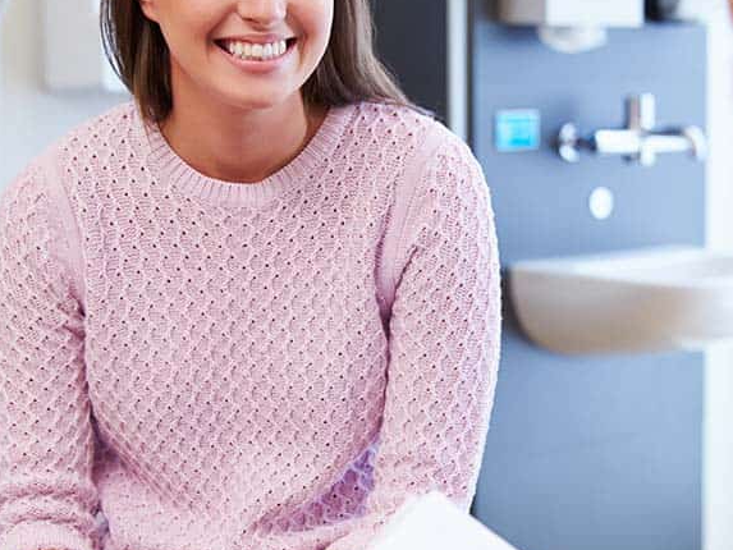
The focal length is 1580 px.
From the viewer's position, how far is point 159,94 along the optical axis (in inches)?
60.3

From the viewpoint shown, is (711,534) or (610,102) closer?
(610,102)

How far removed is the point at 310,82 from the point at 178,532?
1.43 ft

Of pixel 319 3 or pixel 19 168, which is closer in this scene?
pixel 319 3

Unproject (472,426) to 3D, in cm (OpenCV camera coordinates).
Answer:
(10, 14, 144)

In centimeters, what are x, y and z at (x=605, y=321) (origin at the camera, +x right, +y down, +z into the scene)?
(37, 7, 242)

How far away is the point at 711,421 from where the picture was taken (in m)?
3.19

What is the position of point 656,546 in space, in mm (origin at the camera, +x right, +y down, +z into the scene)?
(524, 492, 2848)

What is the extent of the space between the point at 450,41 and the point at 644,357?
698mm

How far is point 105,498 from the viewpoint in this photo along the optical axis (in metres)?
1.49

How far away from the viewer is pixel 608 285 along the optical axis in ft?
7.80

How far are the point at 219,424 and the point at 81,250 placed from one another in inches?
7.9

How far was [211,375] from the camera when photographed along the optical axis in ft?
4.76

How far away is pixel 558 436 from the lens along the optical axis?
2624 millimetres

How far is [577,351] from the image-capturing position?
2.50 metres

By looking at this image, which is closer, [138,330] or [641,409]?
[138,330]

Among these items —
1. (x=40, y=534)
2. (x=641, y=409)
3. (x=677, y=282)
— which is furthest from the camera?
(x=641, y=409)

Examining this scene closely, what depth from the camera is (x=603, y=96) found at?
2.65 meters

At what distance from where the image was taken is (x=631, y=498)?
2.78 metres

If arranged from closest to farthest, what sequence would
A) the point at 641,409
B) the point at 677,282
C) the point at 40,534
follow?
the point at 40,534
the point at 677,282
the point at 641,409

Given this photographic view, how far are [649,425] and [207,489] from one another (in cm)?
149

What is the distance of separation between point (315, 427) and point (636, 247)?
1432 mm

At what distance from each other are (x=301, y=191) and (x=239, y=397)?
195 mm
